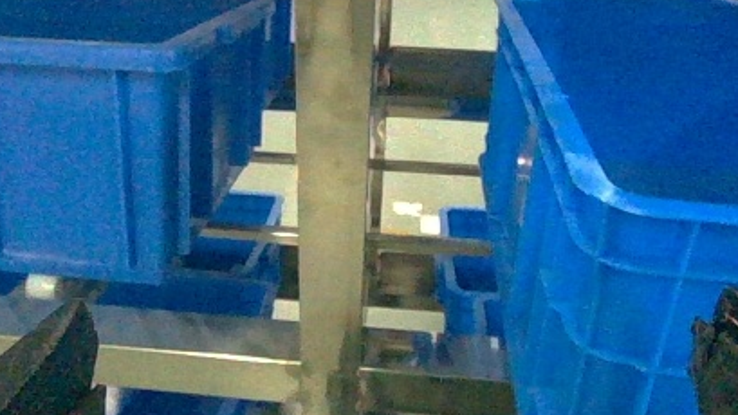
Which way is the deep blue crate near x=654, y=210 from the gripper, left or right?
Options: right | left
right

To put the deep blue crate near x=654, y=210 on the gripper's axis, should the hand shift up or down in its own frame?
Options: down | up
down

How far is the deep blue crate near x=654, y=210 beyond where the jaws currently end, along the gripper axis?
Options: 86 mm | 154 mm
154 mm

